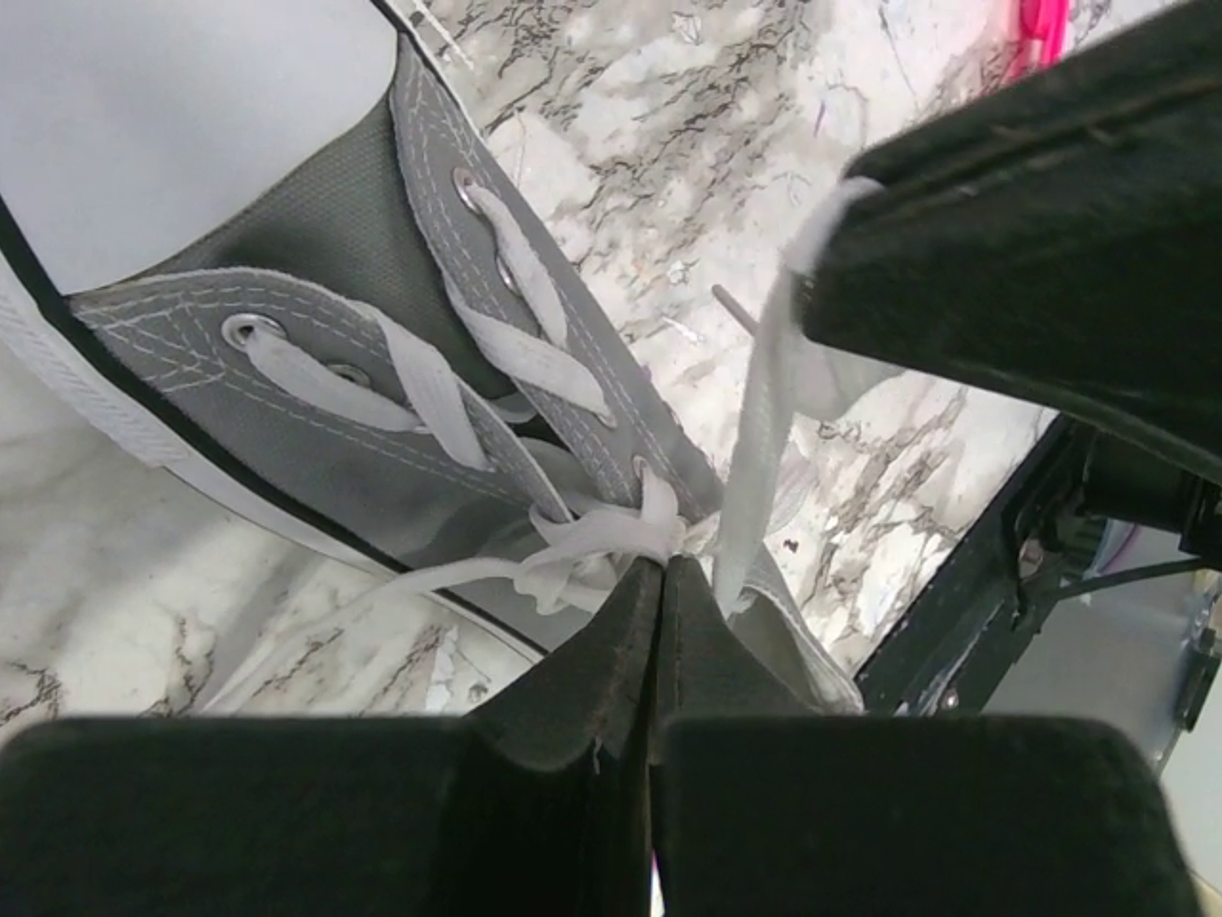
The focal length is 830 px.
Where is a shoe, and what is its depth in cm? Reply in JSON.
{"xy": [241, 239], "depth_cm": 12.8}
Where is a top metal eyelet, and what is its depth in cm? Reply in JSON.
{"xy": [241, 325], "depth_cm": 13.3}
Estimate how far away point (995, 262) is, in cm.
6.6
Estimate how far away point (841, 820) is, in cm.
3.1
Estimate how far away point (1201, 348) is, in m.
0.071
